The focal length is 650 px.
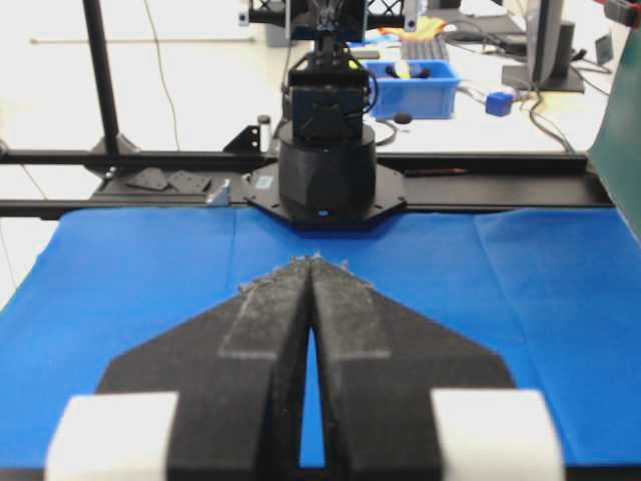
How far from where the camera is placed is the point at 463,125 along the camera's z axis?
1.035 meters

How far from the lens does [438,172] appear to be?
0.658 m

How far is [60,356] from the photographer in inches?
15.99

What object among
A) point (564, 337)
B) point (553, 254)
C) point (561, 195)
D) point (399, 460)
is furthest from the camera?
point (561, 195)

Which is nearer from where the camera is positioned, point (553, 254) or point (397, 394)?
point (397, 394)

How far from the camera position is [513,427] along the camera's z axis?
2.99 inches

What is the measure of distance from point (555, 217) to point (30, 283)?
1.384ft

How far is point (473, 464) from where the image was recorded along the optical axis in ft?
0.234

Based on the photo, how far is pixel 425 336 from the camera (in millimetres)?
96

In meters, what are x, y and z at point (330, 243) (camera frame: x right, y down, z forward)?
(0.011, -0.006, 0.521)

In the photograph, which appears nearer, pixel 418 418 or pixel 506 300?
pixel 418 418

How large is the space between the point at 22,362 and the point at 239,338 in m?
0.353

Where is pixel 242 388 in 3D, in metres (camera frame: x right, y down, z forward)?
(-0.009, 0.017, 0.081)

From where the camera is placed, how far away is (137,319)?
43.8 centimetres

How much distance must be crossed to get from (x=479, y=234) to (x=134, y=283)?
0.272 m

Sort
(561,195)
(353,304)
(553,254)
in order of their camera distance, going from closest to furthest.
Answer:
(353,304) → (553,254) → (561,195)

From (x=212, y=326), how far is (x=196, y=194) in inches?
21.12

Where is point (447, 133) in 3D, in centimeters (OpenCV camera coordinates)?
(20.2, -17.9, 100.5)

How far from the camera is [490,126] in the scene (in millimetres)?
1028

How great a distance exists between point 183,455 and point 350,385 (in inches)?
0.89

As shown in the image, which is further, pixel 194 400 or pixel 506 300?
pixel 506 300

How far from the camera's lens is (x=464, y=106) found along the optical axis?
3.648 feet

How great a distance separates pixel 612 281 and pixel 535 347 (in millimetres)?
105
